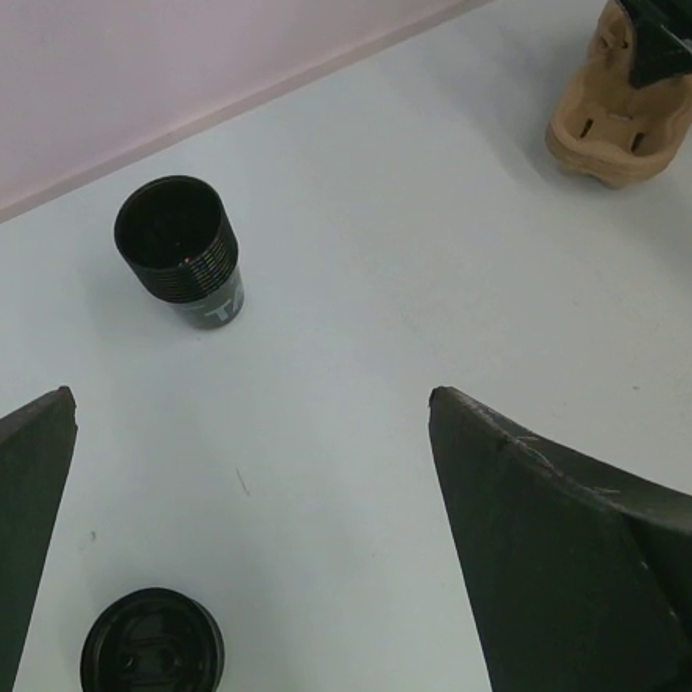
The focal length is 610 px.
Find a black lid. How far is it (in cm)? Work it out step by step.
Pixel: (154, 645)
Edges: (85, 644), (223, 644)
Apparent span = 223 - 85 = 138 px
Real span: about 9.4 cm
Distance = focal length * real span / apparent span = 610 * 9.4 / 138 = 41.6 cm
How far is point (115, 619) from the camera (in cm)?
41.7
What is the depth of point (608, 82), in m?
0.547
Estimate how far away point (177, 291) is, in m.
0.499
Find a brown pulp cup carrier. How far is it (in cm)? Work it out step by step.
Pixel: (614, 132)
Edges: (574, 77), (687, 132)
Apparent span = sqrt((687 - 574)^2 + (132 - 77)^2) = 126 px
Real span: about 10.7 cm
Distance = focal length * real span / apparent span = 610 * 10.7 / 126 = 51.8 cm
